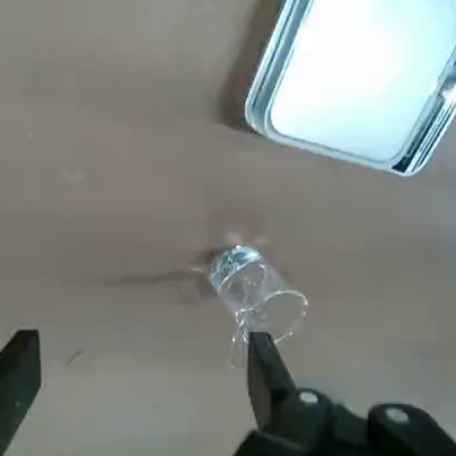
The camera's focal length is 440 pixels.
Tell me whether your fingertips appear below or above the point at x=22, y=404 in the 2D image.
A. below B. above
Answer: B
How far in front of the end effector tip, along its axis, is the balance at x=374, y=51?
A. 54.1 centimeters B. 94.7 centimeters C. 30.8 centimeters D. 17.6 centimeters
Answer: D
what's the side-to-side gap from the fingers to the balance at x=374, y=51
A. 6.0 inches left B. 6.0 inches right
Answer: B
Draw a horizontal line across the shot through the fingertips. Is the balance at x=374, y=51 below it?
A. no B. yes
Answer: A
